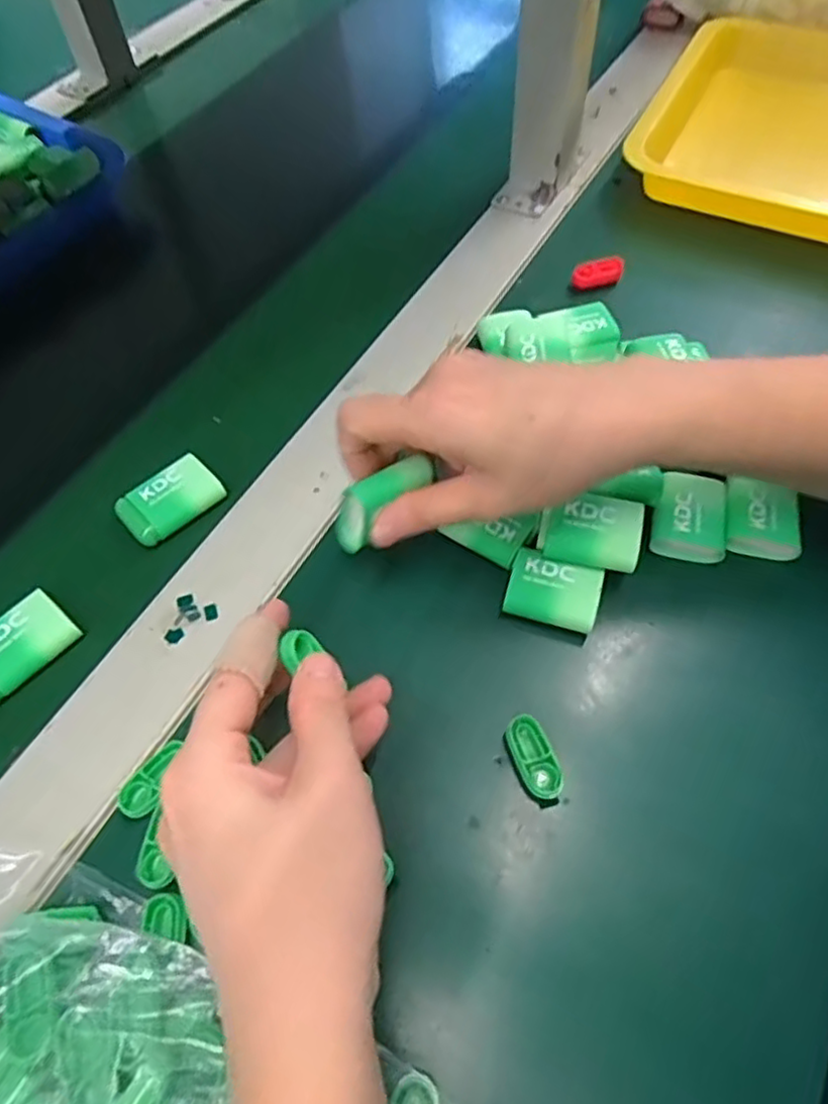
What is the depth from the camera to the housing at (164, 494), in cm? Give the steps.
Edges: (126, 530), (212, 472)
True span parallel to the image plane ≈ 5.5 cm
Span in pixels = √((212 - 126)² + (530 - 472)²) = 104 px
Focal length ≈ 670 px
Depth = focal length × true span / span in pixels = 670 × 5.5 / 104 = 35.4 cm
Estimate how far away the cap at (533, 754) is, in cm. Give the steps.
Edges: (515, 716), (554, 804)
True span parallel to the image plane ≈ 4.0 cm
Span in pixels = √((554 - 515)² + (804 - 716)²) = 96 px
Depth = focal length × true span / span in pixels = 670 × 4.0 / 96 = 27.9 cm
